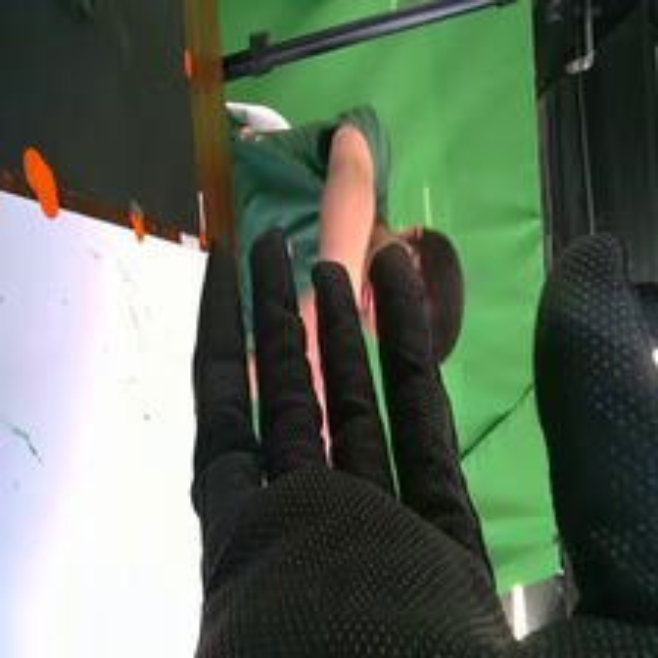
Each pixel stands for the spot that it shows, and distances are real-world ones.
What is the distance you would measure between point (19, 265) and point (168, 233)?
15.4 cm

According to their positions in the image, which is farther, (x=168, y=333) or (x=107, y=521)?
(x=168, y=333)

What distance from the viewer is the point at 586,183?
8.117 feet

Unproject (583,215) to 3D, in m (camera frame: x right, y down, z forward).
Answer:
(1.919, -0.478, 2.516)

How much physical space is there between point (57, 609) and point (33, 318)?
0.088m

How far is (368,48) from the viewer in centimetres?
139.5

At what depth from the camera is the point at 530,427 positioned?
1490mm

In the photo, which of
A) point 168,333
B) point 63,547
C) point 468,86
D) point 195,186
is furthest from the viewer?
point 468,86

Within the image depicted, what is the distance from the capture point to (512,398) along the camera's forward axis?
4.883 ft

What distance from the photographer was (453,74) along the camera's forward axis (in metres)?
1.410

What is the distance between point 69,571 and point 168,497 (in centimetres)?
9.8

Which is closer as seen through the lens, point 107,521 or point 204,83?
point 107,521

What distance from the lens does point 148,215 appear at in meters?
0.283

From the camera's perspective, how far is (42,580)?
16.8 cm

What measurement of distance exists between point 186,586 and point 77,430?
141mm

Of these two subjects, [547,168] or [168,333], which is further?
[547,168]

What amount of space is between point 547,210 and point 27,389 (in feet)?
11.374

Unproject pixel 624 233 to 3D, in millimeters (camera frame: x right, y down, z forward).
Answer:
(1930, -348, 2174)

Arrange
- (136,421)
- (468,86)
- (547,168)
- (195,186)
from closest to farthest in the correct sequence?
(136,421)
(195,186)
(468,86)
(547,168)

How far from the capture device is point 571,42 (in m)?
2.522

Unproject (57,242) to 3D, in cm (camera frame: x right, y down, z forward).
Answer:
(-15.8, -2.7, 18.9)

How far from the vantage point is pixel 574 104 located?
2.581 metres
